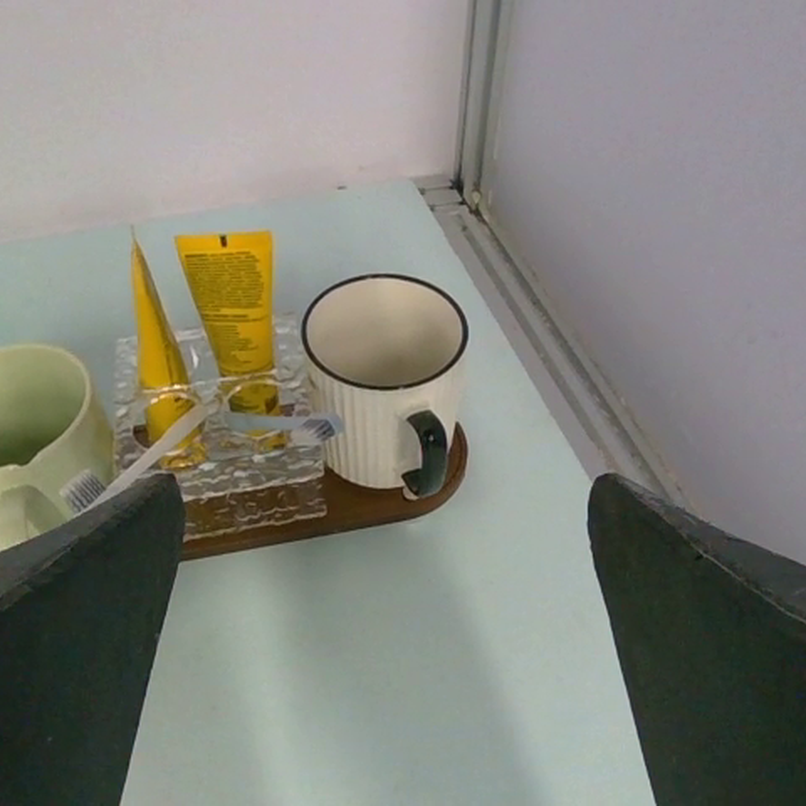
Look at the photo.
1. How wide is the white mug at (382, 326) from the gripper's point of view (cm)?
approx. 7.9 centimeters
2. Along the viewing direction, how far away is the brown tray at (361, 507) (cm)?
approx. 43.0 centimeters
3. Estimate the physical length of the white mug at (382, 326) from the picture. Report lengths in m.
approx. 0.122 meters
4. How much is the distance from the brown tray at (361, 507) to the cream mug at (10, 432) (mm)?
approx. 203 millimeters
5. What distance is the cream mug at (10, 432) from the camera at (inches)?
approx. 15.9 inches
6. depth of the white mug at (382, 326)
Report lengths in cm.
approx. 42.6 centimeters
